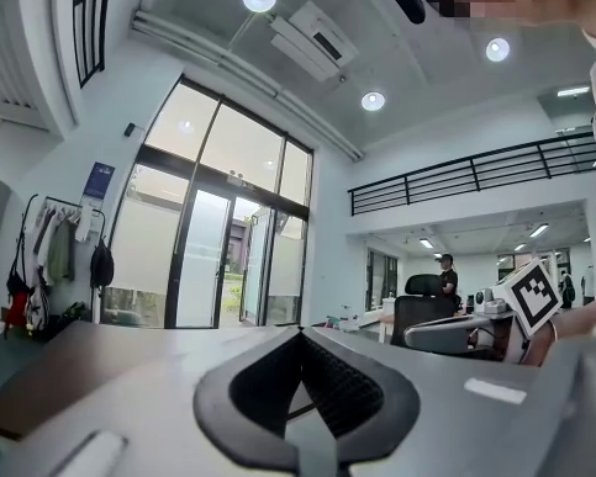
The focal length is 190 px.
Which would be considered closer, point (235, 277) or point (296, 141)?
point (235, 277)

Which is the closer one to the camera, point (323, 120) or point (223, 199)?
point (223, 199)

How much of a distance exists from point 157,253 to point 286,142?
3.54 metres

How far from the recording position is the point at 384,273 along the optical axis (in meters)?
6.50

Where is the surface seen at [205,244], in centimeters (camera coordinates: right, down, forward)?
(-146.6, 9.9, 278.5)

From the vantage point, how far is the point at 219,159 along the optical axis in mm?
3014

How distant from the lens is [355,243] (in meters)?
5.02

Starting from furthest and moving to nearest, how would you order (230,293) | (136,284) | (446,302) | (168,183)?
(230,293) → (168,183) → (136,284) → (446,302)

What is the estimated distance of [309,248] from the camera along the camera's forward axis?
4.06 meters

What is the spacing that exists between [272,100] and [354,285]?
4.89 metres

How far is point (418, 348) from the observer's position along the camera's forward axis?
0.594ft

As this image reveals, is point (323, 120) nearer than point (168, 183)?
No

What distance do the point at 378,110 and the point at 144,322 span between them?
21.181ft

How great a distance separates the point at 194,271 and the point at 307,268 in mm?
2245

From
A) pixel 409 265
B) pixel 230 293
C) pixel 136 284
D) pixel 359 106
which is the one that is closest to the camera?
pixel 136 284

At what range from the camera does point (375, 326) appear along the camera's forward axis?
5.11 m

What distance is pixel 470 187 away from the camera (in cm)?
279.1

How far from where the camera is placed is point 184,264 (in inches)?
99.64

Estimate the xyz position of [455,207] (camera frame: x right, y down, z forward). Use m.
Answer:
(3.030, -0.592, 2.918)

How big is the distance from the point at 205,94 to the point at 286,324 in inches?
193.03

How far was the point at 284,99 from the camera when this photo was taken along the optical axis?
339.5cm

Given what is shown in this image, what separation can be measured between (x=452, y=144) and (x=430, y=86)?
1507 mm

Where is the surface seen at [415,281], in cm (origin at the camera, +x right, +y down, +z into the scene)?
(98.7, 36.6, 139.8)
